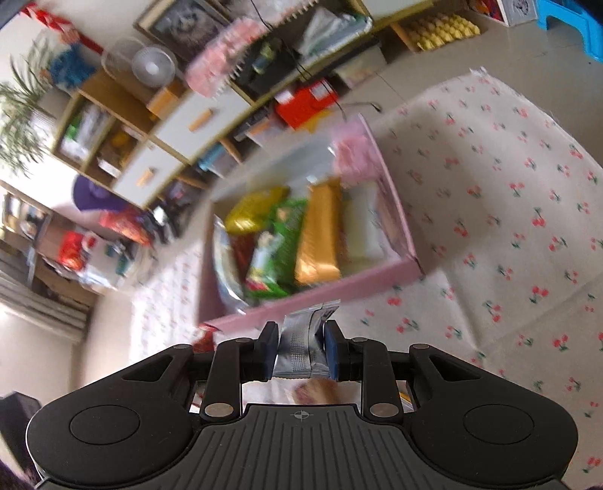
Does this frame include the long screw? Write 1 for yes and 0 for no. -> 0
Which is further into the scene, the silver packet @ column 301, row 339 or the point at column 466, row 374? -> silver packet @ column 301, row 339
